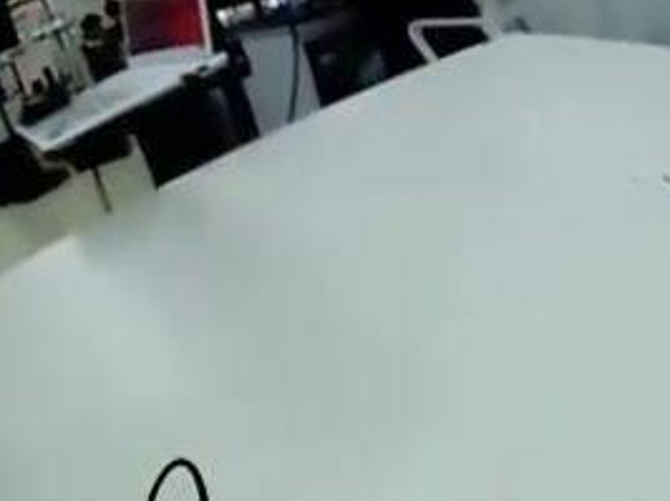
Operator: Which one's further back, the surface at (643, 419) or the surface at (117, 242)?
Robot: the surface at (117, 242)
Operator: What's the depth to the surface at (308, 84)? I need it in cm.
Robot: 209.3 cm
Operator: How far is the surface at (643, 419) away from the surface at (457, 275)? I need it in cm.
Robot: 16.1 cm
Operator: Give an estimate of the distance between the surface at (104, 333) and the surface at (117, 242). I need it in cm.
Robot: 16.2 cm
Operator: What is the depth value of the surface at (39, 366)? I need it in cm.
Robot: 33.8 cm
